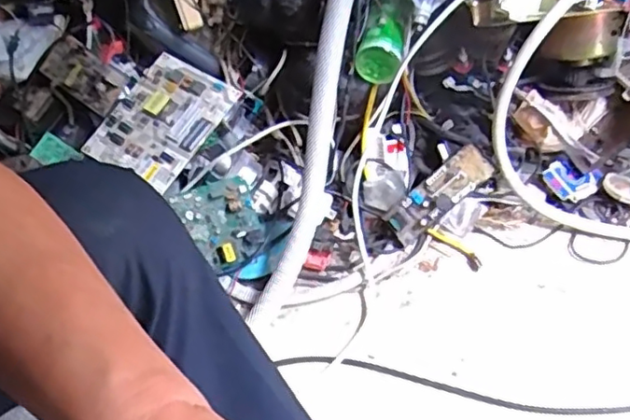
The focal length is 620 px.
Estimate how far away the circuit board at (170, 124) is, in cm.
89.2
